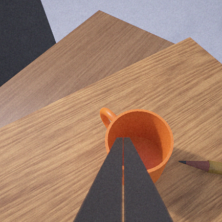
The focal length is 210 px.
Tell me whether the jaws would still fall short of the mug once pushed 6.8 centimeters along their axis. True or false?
true

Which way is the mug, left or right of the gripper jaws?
right

